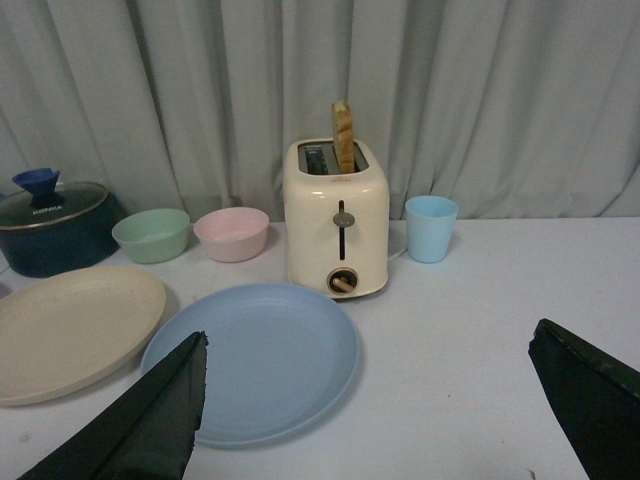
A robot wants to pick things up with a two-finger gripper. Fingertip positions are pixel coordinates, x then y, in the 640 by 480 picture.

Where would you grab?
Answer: [[398, 218], [460, 225]]

